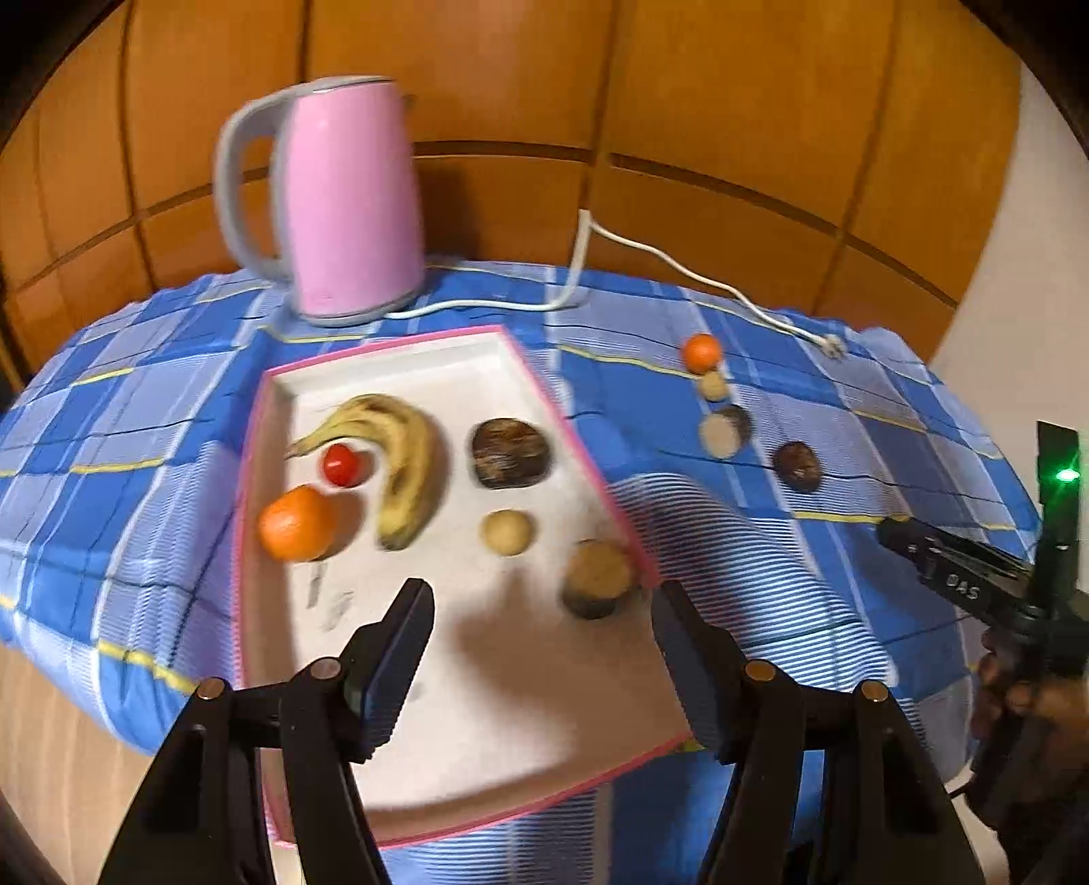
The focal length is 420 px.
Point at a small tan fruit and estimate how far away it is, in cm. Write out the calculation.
Location: (507, 532)
Endpoints: (508, 509), (508, 556)
Span in pixels = 556 - 509 = 47 px
True span ~ 2.3 cm
Depth = focal length * true span / span in pixels = 420 * 2.3 / 47 = 20.6 cm
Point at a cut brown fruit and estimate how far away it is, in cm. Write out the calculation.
Location: (599, 578)
Endpoints: (600, 540), (600, 617)
Span in pixels = 617 - 540 = 77 px
True span ~ 3.6 cm
Depth = focal length * true span / span in pixels = 420 * 3.6 / 77 = 19.6 cm
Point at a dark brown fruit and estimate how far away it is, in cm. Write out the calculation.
Location: (511, 452)
Endpoints: (470, 456), (551, 449)
Span in pixels = sqrt((551 - 470)**2 + (456 - 449)**2) = 81 px
True span ~ 4.6 cm
Depth = focal length * true span / span in pixels = 420 * 4.6 / 81 = 23.9 cm
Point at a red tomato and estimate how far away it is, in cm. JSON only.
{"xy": [342, 465], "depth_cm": 21.7}
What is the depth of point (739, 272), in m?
0.501
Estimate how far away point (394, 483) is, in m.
0.206
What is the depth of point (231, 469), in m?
0.215
